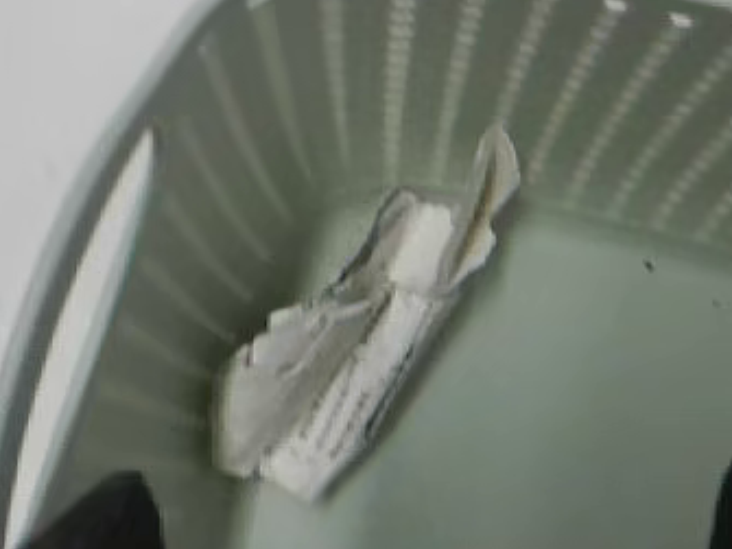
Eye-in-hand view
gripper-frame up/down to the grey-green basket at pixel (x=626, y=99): up: 3.1cm
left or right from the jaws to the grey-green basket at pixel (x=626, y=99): right
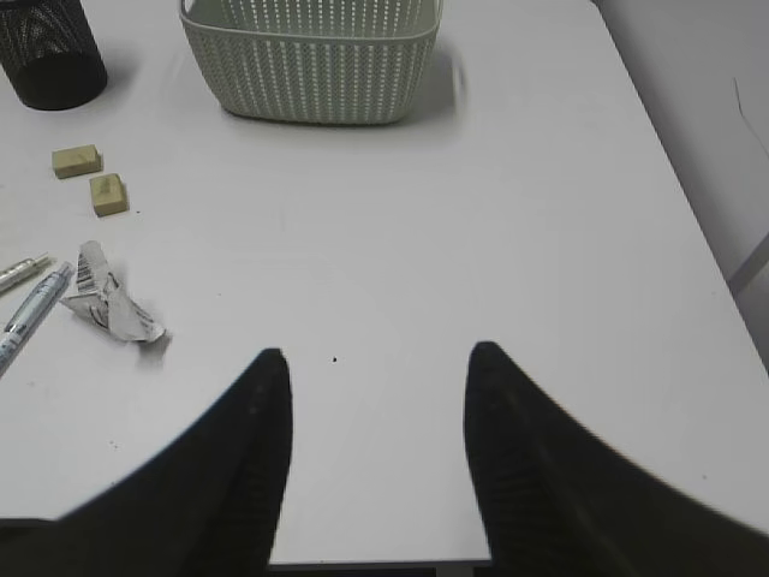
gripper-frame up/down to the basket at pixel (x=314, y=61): up: 2.8cm
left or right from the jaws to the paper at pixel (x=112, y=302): left
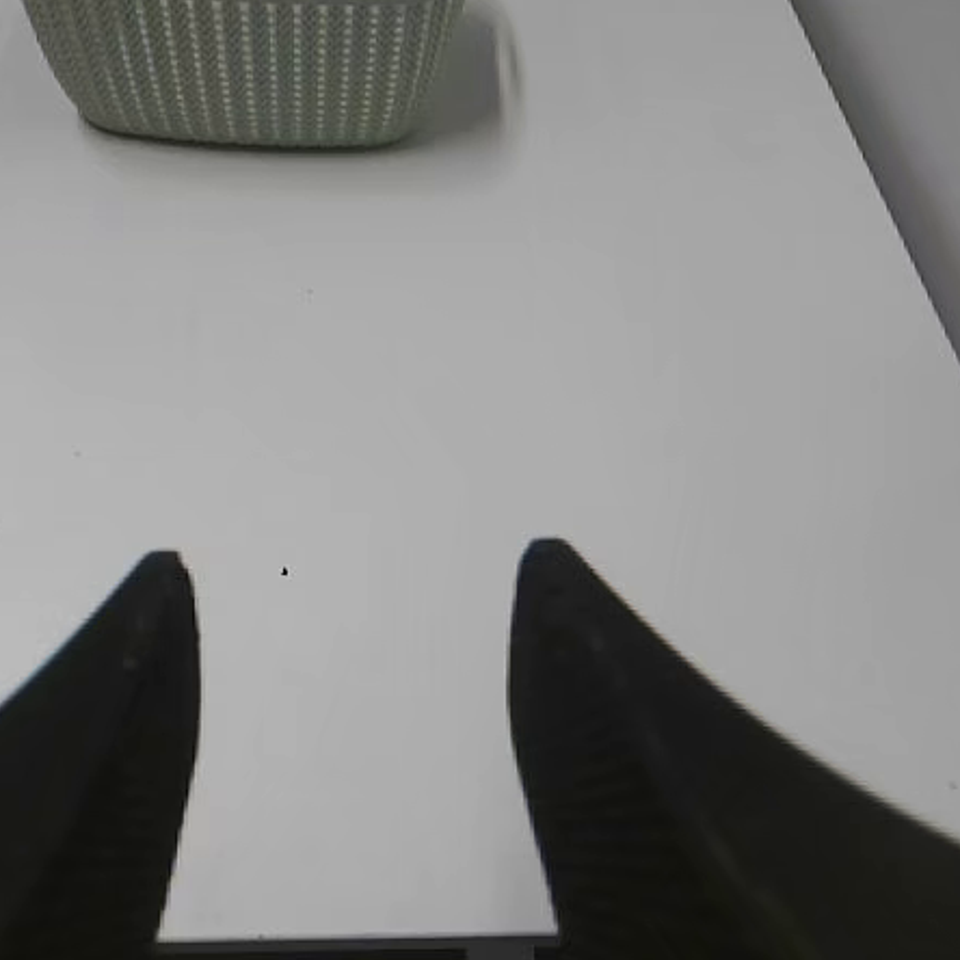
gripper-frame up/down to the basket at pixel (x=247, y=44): up: 2.5cm
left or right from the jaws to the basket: left
